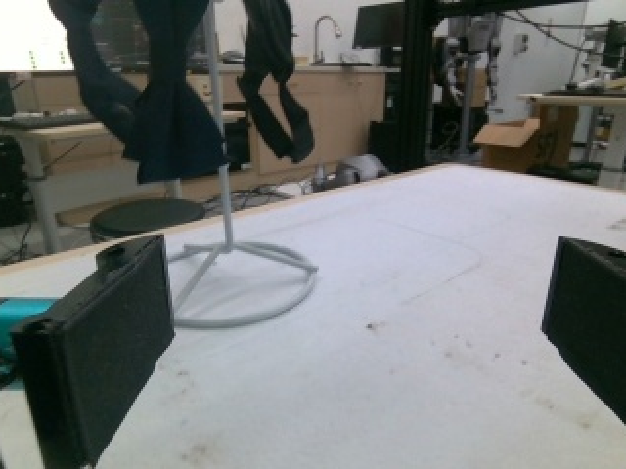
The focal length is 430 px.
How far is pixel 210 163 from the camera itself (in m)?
0.23

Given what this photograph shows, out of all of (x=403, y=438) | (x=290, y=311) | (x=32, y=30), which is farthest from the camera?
(x=32, y=30)

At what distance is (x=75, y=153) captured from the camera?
2.36 metres

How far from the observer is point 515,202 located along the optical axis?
523 millimetres

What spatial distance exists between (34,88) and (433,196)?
226.8 cm

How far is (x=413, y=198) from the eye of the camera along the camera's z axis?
544 mm

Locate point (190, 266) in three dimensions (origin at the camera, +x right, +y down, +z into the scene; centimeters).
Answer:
(-10.2, 2.7, 35.5)

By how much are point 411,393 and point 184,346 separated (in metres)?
0.13

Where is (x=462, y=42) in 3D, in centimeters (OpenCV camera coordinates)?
(117.8, -151.6, 331.6)

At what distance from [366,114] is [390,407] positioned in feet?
11.59

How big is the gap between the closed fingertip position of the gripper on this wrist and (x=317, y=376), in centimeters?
13.0

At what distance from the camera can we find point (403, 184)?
0.61 metres

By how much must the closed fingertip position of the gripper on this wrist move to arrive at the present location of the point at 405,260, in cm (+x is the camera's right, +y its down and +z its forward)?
(6.9, 1.5, 25.0)

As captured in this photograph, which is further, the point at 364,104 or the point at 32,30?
the point at 364,104

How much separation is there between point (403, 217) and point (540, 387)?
271mm

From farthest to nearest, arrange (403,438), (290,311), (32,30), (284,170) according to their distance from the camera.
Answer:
(284,170) → (32,30) → (290,311) → (403,438)

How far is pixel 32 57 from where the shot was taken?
1423mm

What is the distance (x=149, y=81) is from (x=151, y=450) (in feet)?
0.55

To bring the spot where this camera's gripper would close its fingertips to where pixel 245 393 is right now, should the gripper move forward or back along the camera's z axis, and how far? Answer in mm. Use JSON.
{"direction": "forward", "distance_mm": 98}

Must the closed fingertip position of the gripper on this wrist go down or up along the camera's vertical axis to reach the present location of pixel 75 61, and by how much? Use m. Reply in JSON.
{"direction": "up", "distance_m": 0.096}

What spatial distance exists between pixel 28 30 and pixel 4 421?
1633 mm

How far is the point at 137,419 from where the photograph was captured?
0.20m

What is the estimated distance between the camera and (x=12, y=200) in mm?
2346

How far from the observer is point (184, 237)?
41.4 centimetres

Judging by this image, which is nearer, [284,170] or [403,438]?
[403,438]

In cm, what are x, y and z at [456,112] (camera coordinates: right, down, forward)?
(122.6, -104.2, 360.4)

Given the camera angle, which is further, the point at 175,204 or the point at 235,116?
the point at 235,116
